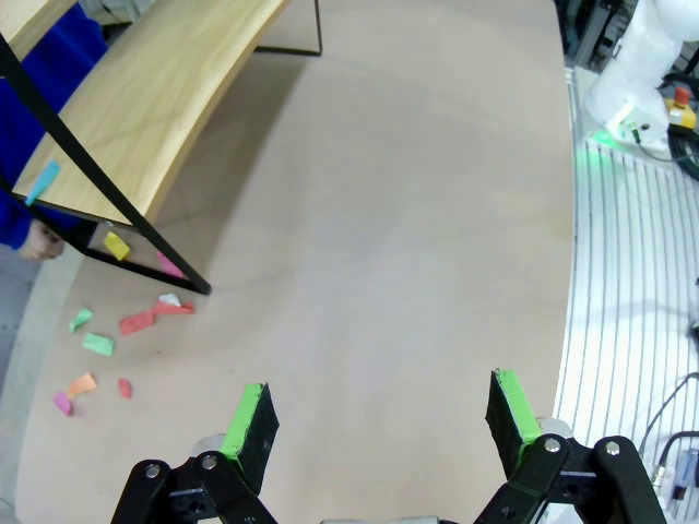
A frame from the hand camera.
From where the picture was taken, the scraps seen at (110, 344) is about 401 millimetres away.
From where the picture was taken, the spot at pixel (202, 124) is about 320 millimetres away.
From where the picture was taken, the spot at pixel (45, 332) is about 1282 millimetres away.
From where the picture was taken, the spot at pixel (138, 25) is about 381 millimetres away.
From where the picture was taken, the spot at pixel (624, 233) is about 600 millimetres away.
From where the picture was taken, the spot at pixel (44, 355) is about 1252 millimetres away.
The 3D distance between the spot at pixel (44, 355) and the scraps seen at (110, 344) comes to 1326 millimetres.
